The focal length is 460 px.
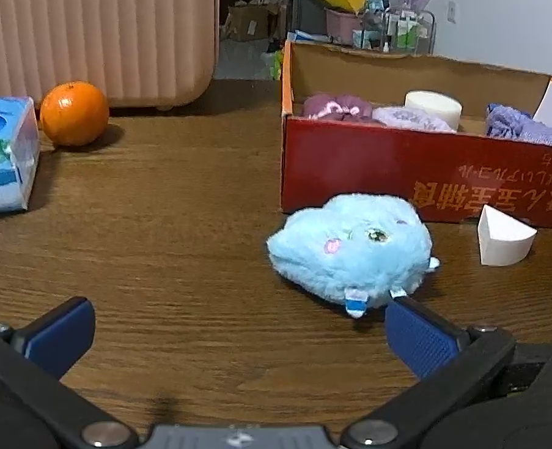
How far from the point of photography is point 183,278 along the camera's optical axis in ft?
0.834

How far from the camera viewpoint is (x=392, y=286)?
8.68 inches

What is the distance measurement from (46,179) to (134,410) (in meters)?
0.228

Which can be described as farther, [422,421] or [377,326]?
[377,326]

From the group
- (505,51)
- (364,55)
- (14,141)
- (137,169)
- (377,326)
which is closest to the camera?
(377,326)

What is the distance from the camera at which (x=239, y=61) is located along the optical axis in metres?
3.345

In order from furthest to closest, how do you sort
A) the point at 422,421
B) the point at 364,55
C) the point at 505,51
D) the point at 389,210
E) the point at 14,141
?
the point at 505,51
the point at 364,55
the point at 14,141
the point at 389,210
the point at 422,421

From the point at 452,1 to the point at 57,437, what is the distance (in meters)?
2.017

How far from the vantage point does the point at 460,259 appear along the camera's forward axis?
0.920 feet

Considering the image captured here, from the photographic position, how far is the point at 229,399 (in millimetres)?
191

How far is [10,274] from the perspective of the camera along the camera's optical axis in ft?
0.790

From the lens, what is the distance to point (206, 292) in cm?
24.6

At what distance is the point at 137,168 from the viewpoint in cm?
35.5

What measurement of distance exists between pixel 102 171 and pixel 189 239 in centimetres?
11.9

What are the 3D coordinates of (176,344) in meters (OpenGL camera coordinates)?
(-0.048, -0.059, -0.214)

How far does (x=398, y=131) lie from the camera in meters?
0.270

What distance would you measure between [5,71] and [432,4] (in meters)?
1.969

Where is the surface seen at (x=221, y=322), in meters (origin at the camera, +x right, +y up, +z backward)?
(-0.027, -0.050, -0.229)

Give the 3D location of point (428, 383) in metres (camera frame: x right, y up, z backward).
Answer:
(0.028, -0.030, -0.078)

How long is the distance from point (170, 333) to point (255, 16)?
13.491 ft

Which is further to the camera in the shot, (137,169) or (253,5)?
(253,5)

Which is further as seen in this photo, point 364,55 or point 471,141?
point 364,55

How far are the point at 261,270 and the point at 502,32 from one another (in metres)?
1.473
